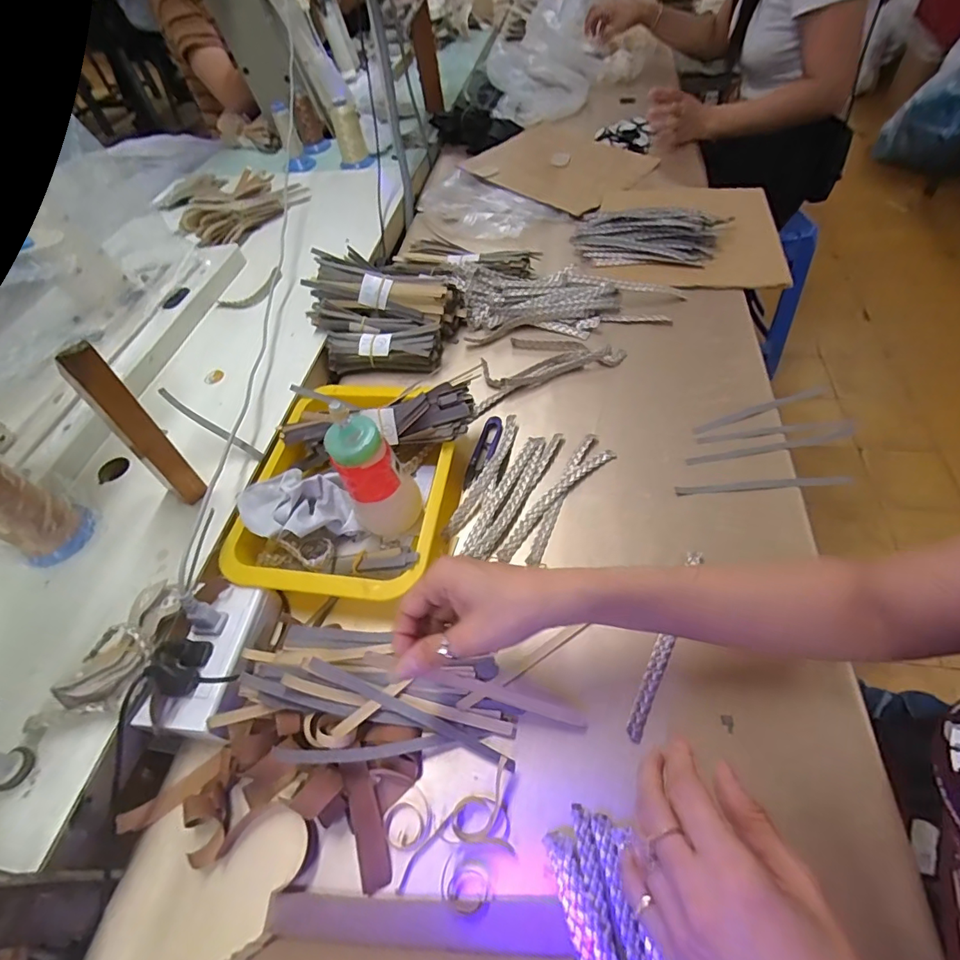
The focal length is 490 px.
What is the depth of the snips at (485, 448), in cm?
55.0
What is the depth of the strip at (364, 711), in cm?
38.2
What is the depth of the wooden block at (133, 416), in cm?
44.1
